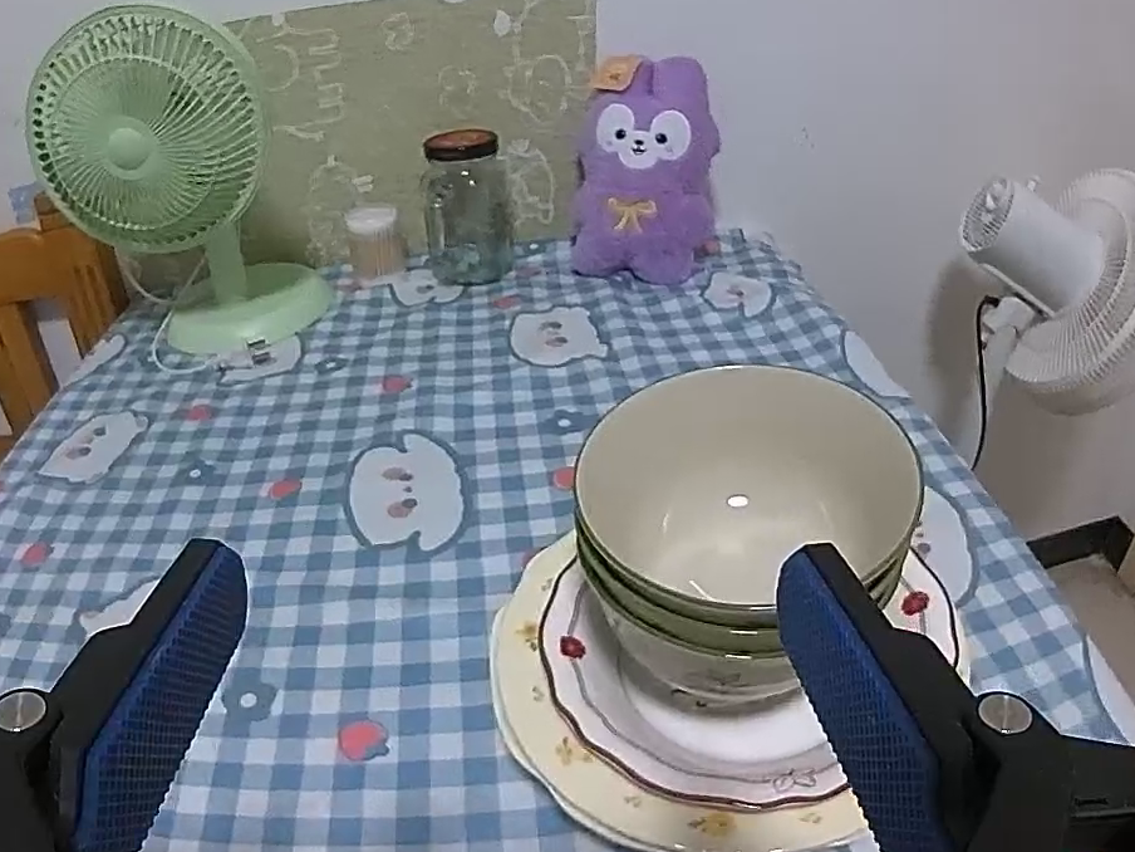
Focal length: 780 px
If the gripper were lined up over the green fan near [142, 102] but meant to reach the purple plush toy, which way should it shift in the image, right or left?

right

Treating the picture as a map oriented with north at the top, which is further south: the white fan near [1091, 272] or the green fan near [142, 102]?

the white fan

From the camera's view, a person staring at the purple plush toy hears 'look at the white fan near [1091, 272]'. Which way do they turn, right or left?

right

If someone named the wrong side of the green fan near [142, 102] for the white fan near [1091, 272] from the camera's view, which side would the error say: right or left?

left

